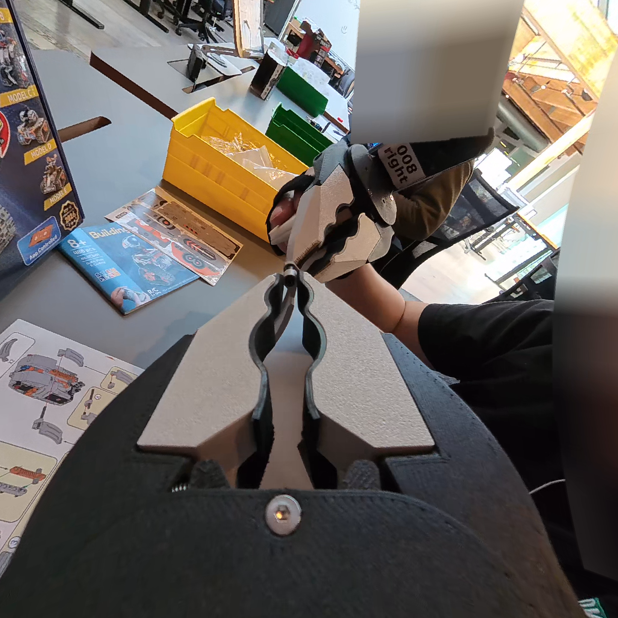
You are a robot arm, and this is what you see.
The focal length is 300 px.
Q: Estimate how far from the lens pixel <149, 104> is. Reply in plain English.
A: Pixel <149, 104> is at a depth of 690 mm.
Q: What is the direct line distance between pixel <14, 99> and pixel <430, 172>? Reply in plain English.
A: The vector from pixel <14, 99> to pixel <430, 172> has a length of 336 mm.
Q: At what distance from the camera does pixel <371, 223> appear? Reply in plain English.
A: The distance from the camera to pixel <371, 223> is 237 mm.
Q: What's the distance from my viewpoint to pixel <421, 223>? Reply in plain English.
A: The distance between the lens and pixel <421, 223> is 1092 mm.
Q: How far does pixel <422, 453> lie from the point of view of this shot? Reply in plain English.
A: The camera sees pixel <422, 453> at a depth of 65 mm.
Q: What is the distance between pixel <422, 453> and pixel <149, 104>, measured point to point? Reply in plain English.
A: The actual distance between pixel <422, 453> and pixel <149, 104> is close to 905 mm.
